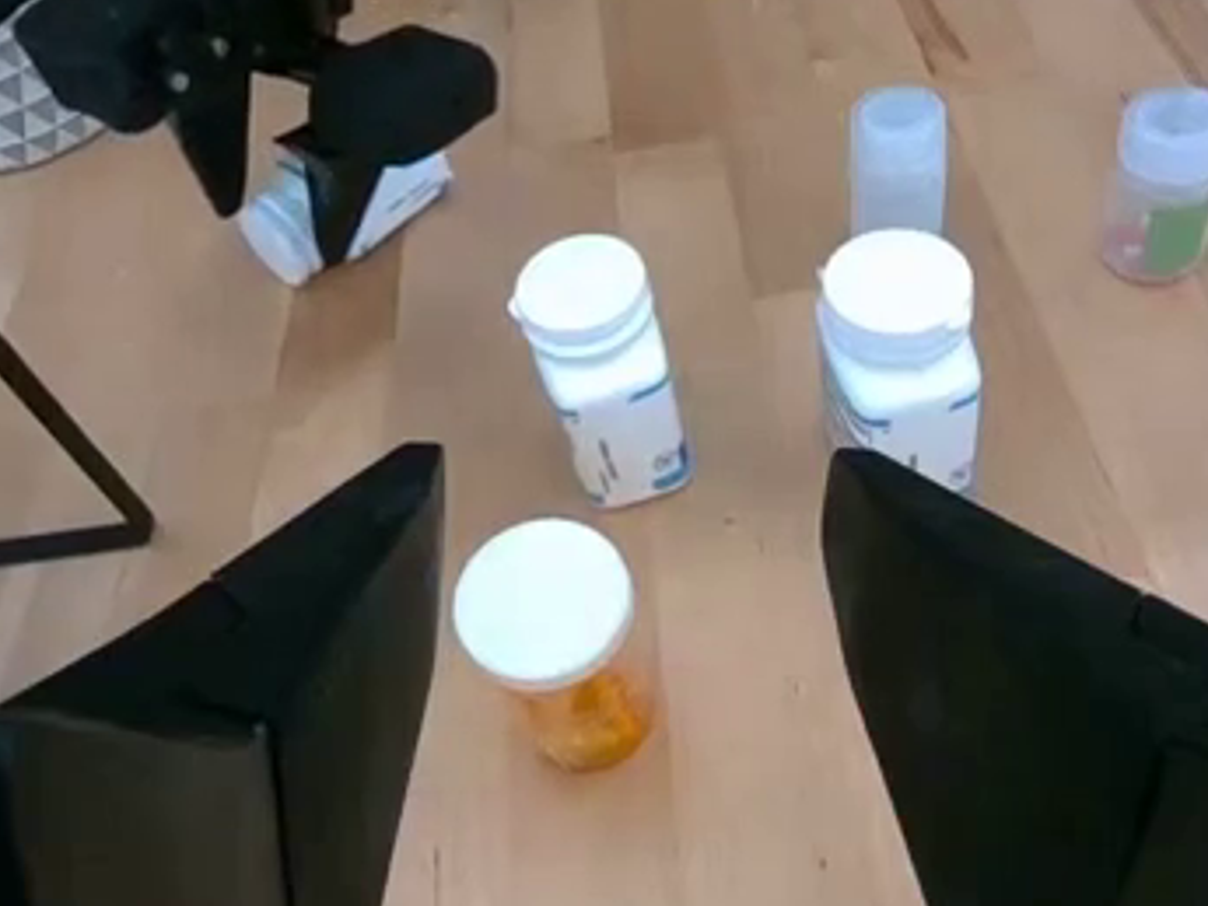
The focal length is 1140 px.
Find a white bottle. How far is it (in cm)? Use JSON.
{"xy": [579, 309], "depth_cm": 32.7}
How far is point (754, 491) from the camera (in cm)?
37.1
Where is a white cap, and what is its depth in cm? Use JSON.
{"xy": [540, 599], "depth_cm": 28.6}
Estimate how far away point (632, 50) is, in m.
0.562
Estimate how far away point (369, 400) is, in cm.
43.8
